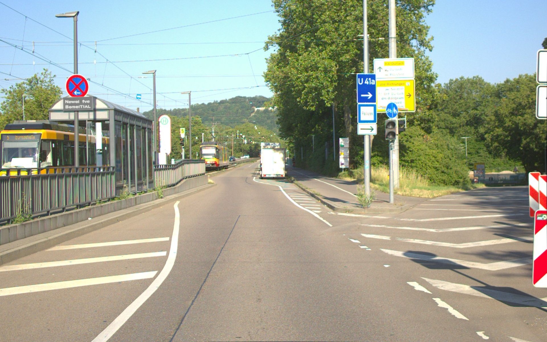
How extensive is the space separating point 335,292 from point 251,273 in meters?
2.52

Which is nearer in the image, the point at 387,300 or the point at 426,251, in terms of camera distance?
the point at 387,300

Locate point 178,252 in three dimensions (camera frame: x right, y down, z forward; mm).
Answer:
(-1718, 1547, 17983)

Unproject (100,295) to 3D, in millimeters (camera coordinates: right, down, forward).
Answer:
(-2089, 1549, 11913)

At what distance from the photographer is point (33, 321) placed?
390 inches

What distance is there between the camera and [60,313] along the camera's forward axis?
10439 mm

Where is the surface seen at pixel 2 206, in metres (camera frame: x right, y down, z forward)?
(-4.37, 0.63, 15.89)

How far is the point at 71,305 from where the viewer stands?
11158 millimetres

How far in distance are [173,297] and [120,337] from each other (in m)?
2.83

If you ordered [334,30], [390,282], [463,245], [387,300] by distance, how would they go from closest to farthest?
[387,300], [390,282], [463,245], [334,30]

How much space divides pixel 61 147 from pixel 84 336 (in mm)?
39332

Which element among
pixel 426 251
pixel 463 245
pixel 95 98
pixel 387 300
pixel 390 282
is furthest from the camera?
pixel 95 98

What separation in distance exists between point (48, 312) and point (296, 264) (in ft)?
19.8

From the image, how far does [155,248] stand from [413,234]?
6597mm

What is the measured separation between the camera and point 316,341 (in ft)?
29.0

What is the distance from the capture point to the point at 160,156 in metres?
35.7

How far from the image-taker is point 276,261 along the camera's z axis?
16368 mm

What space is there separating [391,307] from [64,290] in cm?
422

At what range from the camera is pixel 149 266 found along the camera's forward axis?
50.8 feet

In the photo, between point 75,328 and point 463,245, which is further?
point 463,245

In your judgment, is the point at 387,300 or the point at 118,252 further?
the point at 118,252

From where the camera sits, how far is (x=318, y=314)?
10.5 meters

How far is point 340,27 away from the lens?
62.2 m
